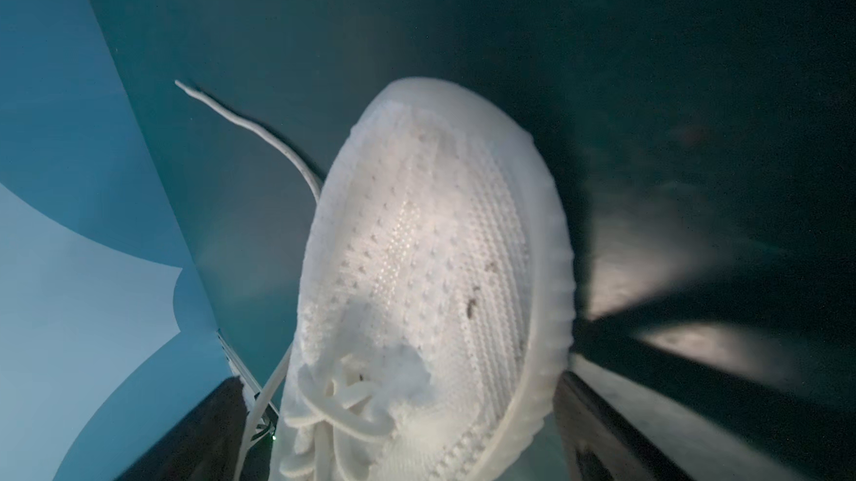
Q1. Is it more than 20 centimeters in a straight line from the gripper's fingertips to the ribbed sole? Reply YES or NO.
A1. NO

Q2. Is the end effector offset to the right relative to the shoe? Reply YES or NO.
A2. NO

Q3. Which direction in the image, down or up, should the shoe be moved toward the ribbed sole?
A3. up

